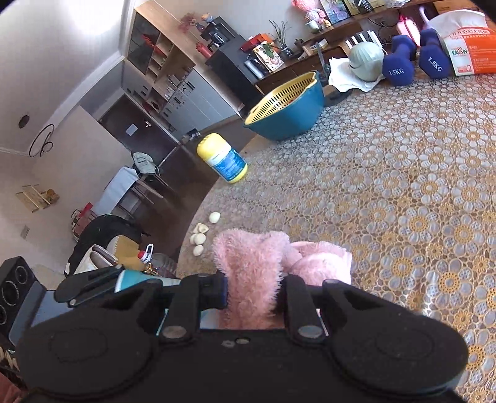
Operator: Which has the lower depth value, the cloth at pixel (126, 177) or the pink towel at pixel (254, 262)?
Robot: pink towel
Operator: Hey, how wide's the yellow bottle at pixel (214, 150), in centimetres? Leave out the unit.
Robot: 5.7
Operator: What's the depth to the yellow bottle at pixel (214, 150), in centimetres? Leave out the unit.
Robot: 44.2
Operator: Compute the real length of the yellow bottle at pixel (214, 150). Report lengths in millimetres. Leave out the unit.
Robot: 113
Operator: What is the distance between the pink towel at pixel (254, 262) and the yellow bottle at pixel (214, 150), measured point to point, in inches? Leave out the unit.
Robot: 14.6
